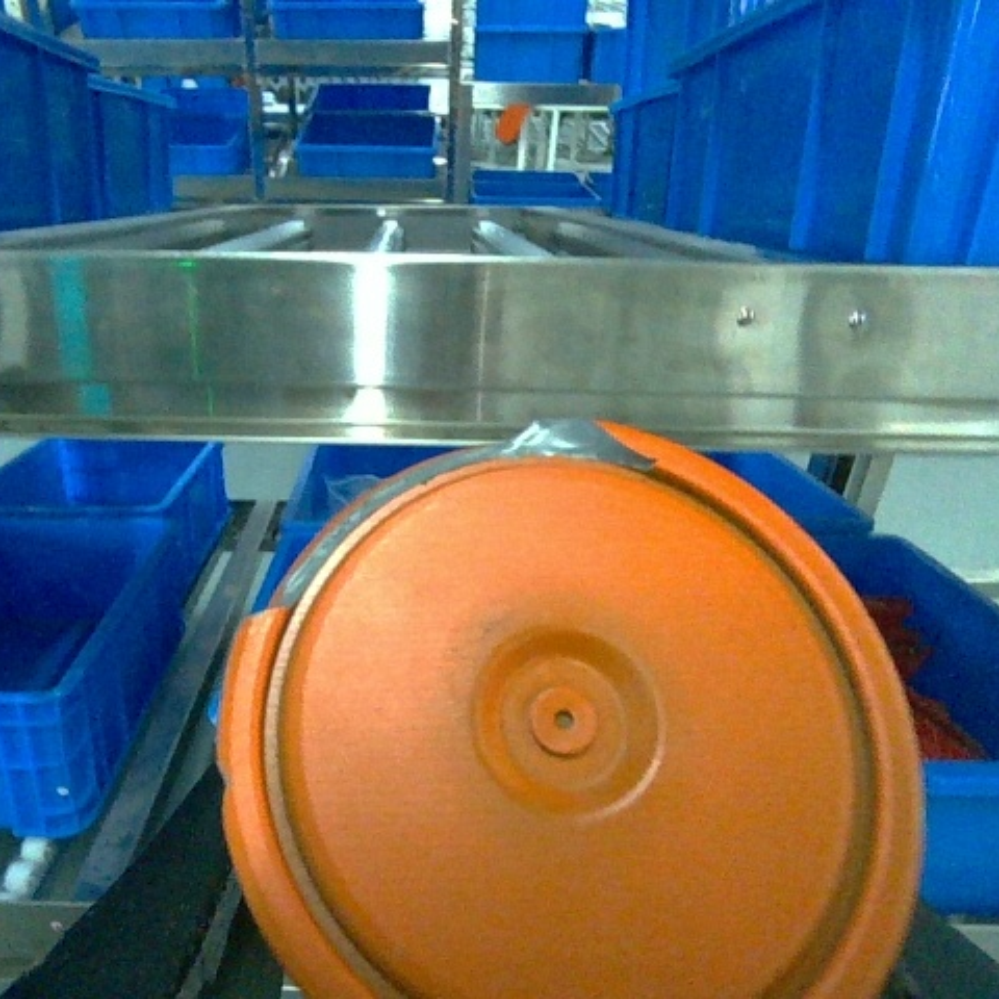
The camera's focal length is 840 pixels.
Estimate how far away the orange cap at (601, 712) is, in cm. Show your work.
Actual size ≈ 5.3 cm
Opposite edges: (225, 712), (906, 712)
Size in the image = 906 − 225 = 681 px
Depth = focal length × actual size / size in the image = 840 × 5.3 / 681 = 6.5 cm
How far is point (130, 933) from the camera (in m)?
0.062
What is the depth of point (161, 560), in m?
1.037
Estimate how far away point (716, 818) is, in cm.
6.5
